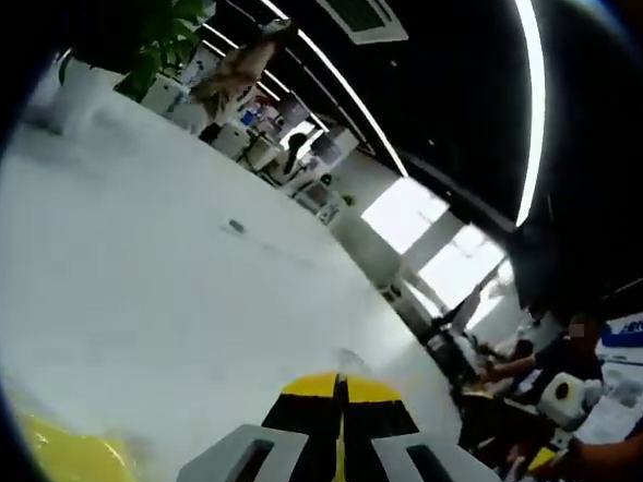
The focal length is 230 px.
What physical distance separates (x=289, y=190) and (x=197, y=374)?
2.931 metres

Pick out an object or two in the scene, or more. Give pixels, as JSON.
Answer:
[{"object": "white table", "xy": [144, 309]}]

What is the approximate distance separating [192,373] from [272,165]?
8.715 feet

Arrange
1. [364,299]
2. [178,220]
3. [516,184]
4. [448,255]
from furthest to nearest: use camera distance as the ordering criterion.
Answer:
[448,255]
[516,184]
[364,299]
[178,220]

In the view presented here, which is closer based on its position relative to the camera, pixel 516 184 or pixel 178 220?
pixel 178 220

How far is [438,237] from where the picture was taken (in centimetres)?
464.3

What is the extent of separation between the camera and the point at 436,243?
4624 mm

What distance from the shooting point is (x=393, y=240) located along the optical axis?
5.189 metres

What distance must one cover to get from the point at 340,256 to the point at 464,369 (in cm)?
69.7

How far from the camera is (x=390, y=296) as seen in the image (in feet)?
7.610

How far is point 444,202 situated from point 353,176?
2694mm

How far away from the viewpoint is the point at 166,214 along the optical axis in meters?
0.295

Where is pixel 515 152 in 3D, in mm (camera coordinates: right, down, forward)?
(2376, -1228, 1982)

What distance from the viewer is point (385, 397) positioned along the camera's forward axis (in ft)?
0.233

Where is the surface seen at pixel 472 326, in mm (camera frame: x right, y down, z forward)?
(2723, 1505, 3337)

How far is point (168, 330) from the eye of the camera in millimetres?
167

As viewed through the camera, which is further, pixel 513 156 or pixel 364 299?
pixel 513 156

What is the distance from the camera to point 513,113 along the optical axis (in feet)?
5.104
